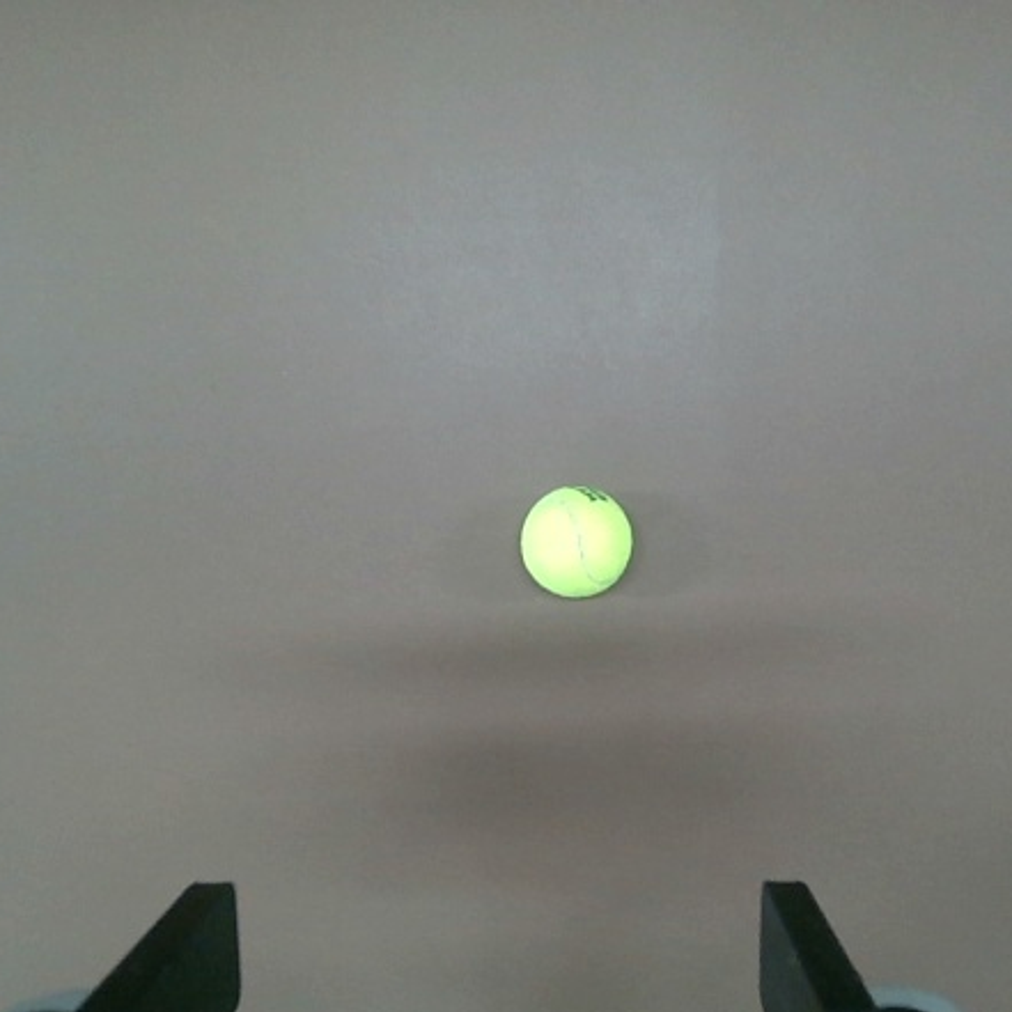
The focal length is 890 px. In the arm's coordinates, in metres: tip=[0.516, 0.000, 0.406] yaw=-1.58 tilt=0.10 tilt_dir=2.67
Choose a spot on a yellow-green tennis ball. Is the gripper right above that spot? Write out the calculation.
Yellow-green tennis ball: pixel (579, 528)
Spot straight below the gripper: (567, 560)
Error right in the image ≈ 0.008 m
Error up in the image ≈ 0.018 m
Image right, in the arm's axes = (cos(yaw), sin(yaw)) = (cos(-1.58), sin(-1.58)) = (-0.009, -1.000)
Image up, in the arm's axes = (-sin(yaw), cos(yaw)) = (1.000, -0.009)
Move = error right × image right + error up × image up = 0.008 × (-0.009, -1.000) + 0.018 × (1.000, -0.009) = (0.018, -0.008) m
Target = tip + move = (0.516, 0.000) + (0.018, -0.008) = (0.534, -0.008) m
Length of the move = √(0.018² + (-0.008)²) = 0.01970 m
Lined up (within 0.02 m)? 0.01970 < 0.02, so yes
